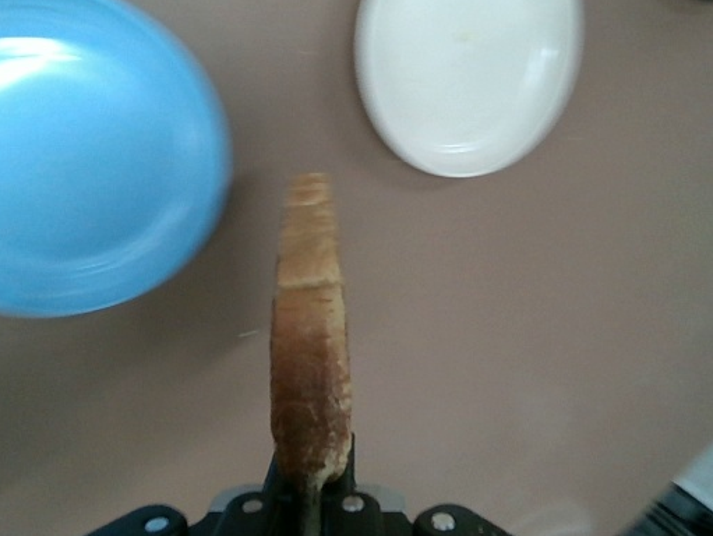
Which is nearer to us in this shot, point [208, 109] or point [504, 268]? Between point [208, 109] and point [504, 268], the one closer to the camera is point [208, 109].
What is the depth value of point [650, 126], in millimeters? In this image, the depth of point [650, 126] is roughly 561 millimetres.
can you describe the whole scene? a black gripper at the bottom holds a piece of bread with a browned crust, seen edge-on. beyond it, a blue plate on the left and a white plate near the top sit on a plain brownish surface. something dark and pale pokes in at the bottom right corner.
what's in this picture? a gripper is holding a piece of bread over a table with two plates on it.
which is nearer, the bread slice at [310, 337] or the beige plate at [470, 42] The nearer to the camera, of the bread slice at [310, 337] and the beige plate at [470, 42], is the bread slice.
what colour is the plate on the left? it's blue.
